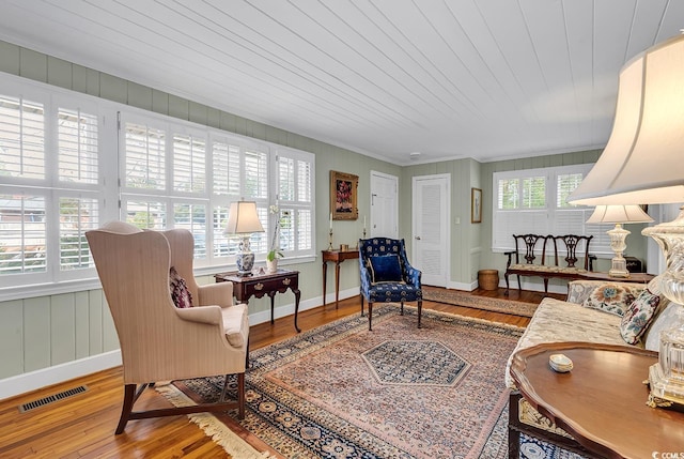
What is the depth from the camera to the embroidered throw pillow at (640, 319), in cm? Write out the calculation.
Edges: (654, 293), (625, 341)
Actual span across the line of sight ≈ 33.5 cm
Span in the image = √((654 − 625)² + (341 − 293)²) = 56 px
Focal length ≈ 330 px
Depth = focal length × actual span ÷ span in the image = 330 × 33.5 ÷ 56 = 197.4 cm
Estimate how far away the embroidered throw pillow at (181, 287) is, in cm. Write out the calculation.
Edges: (173, 266), (183, 308)
Actual span across the line of sight ≈ 29.0 cm
Span in the image = √((183 − 173)² + (308 − 266)²) = 43 px
Depth = focal length × actual span ÷ span in the image = 330 × 29.0 ÷ 43 = 222.6 cm
